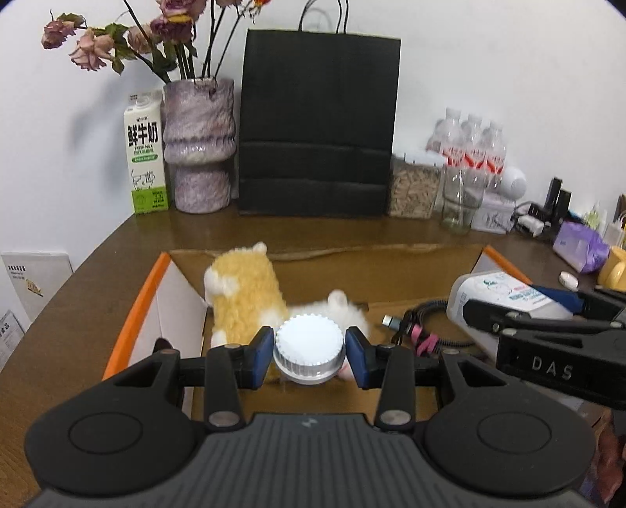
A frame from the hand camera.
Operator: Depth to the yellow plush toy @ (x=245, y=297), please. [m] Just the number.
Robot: 0.198
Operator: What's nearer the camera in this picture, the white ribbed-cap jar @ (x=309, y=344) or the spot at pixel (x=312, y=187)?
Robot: white ribbed-cap jar @ (x=309, y=344)
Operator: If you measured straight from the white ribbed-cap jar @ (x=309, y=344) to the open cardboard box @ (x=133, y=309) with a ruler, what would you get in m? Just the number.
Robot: 0.122
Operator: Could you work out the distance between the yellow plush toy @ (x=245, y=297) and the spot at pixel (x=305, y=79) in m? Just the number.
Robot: 0.375
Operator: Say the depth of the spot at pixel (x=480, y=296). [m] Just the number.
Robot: 0.175
